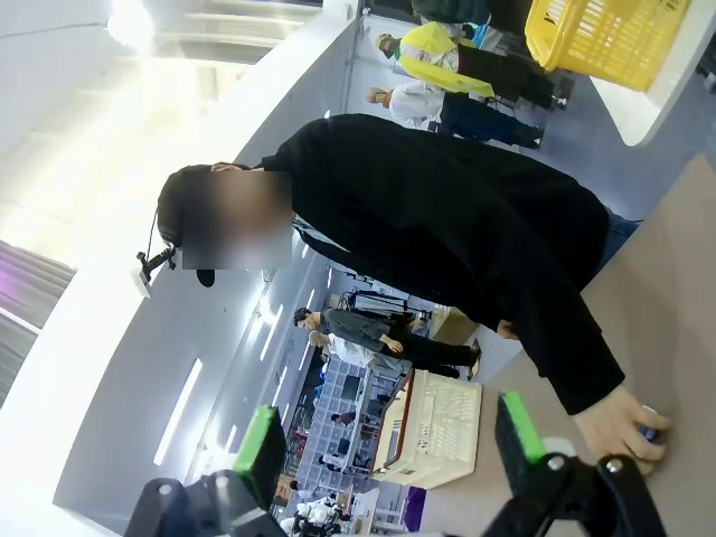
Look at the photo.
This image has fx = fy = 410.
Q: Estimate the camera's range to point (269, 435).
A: approximately 4.7 in
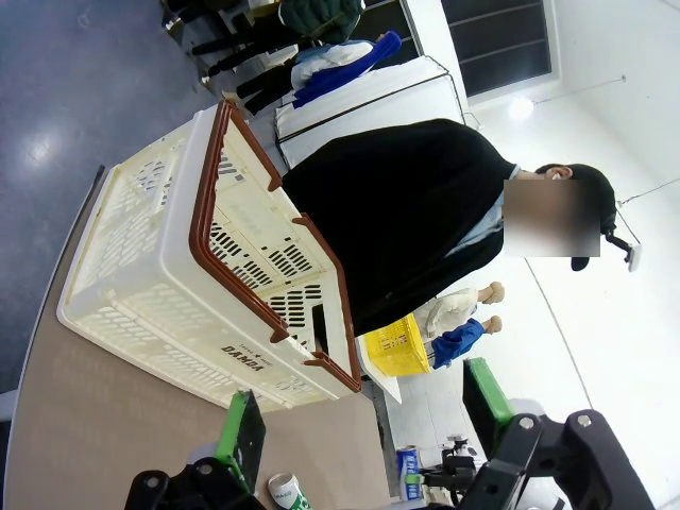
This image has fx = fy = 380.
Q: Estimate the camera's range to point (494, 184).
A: approximately 35.1 in
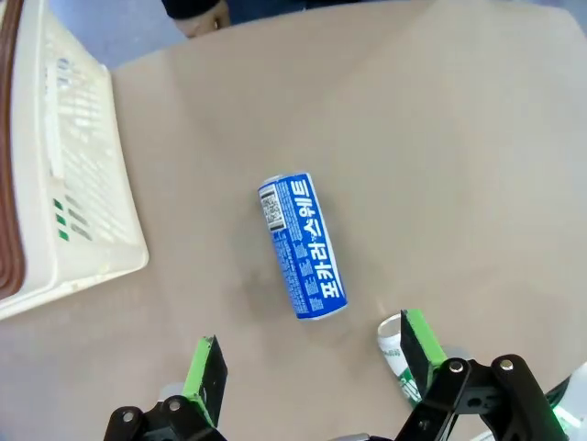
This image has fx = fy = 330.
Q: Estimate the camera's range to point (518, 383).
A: approximately 3.1 in
